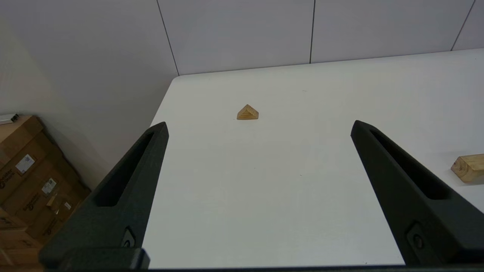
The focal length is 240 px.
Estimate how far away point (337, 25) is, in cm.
65.4
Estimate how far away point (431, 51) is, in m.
0.700
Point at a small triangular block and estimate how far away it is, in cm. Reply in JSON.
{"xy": [247, 113], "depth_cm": 53.9}
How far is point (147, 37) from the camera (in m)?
0.677
